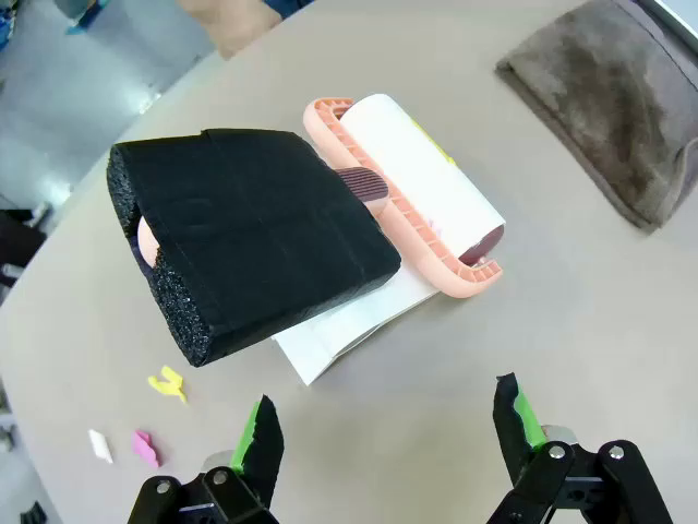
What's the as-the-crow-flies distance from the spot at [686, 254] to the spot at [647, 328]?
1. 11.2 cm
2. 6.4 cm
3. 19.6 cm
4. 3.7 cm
2
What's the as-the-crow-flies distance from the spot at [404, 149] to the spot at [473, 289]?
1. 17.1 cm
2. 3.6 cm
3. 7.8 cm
3
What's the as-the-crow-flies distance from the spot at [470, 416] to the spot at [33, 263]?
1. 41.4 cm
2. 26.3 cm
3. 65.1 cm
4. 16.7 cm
1
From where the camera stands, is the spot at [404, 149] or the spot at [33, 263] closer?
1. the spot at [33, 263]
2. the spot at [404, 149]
2
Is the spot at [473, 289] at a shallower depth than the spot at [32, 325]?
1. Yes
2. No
1
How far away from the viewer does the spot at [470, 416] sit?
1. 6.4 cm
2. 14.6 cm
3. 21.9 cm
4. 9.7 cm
3
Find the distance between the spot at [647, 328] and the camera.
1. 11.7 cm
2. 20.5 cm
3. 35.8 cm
2
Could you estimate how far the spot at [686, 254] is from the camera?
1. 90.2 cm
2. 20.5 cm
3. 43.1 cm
2
